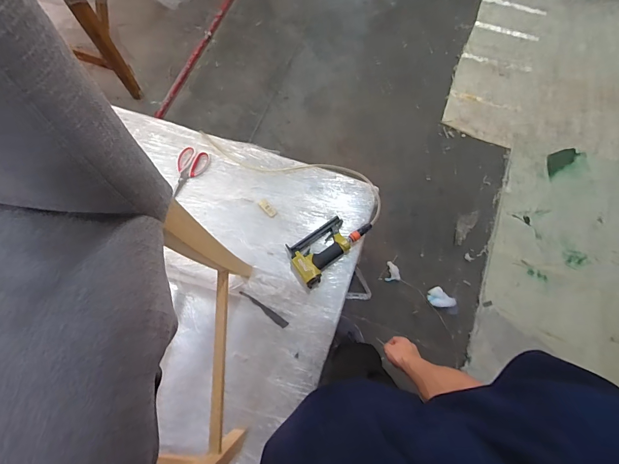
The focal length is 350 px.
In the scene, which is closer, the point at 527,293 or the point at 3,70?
the point at 3,70

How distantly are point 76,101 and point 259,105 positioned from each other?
6.164ft

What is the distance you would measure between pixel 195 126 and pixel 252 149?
3.145ft

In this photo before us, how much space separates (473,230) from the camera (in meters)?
1.704

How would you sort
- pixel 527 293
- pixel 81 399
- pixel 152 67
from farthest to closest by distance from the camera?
pixel 152 67, pixel 527 293, pixel 81 399

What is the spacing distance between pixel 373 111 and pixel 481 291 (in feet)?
3.861

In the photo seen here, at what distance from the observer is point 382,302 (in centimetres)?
161.2

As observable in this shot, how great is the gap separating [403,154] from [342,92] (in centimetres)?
55.5

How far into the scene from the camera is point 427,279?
1630 mm

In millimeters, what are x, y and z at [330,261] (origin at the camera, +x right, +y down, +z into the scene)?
(61, 85, 1017)

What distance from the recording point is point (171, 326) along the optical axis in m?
0.382

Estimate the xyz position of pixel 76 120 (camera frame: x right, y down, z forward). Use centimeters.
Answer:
(-16.8, -8.0, 25.2)

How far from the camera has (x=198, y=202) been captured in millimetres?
1065

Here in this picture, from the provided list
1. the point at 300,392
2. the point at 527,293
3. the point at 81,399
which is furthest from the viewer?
the point at 527,293

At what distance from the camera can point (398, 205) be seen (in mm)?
1799

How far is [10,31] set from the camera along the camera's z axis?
196 millimetres

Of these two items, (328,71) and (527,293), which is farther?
(328,71)

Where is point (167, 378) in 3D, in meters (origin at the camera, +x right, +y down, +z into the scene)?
(-0.377, 0.388, 0.925)

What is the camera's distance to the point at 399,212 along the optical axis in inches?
70.51

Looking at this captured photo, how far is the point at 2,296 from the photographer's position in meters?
0.298

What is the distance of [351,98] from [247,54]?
0.734 metres

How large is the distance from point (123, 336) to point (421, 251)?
5.150 ft

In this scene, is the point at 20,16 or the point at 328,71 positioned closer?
the point at 20,16
